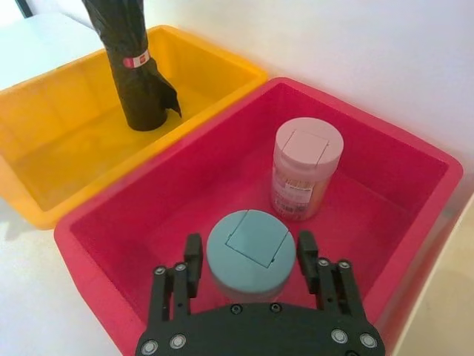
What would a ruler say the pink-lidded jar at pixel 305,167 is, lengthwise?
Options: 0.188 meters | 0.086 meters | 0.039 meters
0.086 meters

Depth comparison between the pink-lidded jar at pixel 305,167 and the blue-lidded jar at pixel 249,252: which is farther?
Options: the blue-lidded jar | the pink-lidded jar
the pink-lidded jar

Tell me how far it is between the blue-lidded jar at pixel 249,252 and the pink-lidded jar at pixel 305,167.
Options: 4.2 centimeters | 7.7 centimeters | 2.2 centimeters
7.7 centimeters

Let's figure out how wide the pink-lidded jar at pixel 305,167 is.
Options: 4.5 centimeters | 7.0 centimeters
4.5 centimeters

